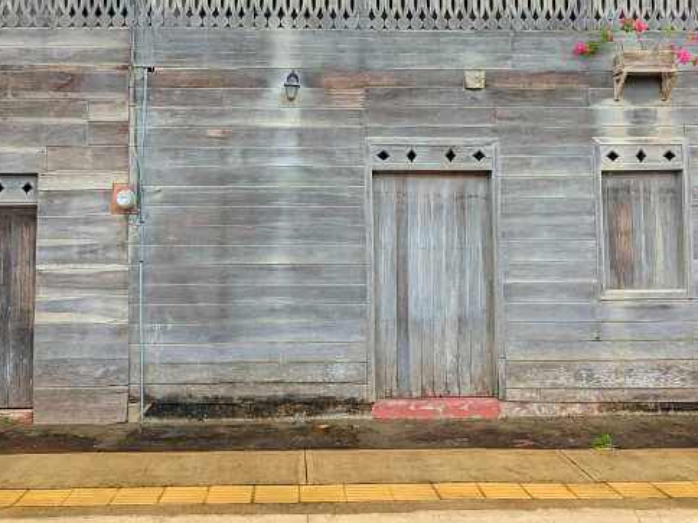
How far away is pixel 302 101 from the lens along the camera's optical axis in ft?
24.0

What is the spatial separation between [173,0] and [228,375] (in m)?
3.86

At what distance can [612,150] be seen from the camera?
756cm

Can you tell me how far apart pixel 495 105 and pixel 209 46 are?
3.00 meters

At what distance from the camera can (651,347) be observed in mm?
7570

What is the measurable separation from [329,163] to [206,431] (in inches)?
112

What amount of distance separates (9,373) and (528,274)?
208 inches

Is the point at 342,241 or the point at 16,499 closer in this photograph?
the point at 16,499

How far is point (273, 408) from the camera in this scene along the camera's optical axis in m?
7.27

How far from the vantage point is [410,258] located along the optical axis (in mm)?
7489

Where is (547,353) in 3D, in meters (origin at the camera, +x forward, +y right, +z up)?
(7.50, 1.98, -0.90)

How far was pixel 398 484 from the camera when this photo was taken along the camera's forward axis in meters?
5.37

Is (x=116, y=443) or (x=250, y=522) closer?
(x=250, y=522)

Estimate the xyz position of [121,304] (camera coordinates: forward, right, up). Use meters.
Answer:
(7.15, -2.25, -0.41)

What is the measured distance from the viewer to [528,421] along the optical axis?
7.31m

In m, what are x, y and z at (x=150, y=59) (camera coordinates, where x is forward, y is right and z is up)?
(7.19, -2.02, 2.06)

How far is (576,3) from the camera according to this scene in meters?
7.58

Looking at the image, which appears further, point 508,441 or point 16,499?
point 508,441

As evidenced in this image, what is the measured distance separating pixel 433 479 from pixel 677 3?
558 centimetres

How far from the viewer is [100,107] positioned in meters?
7.16

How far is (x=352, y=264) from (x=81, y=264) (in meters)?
2.69
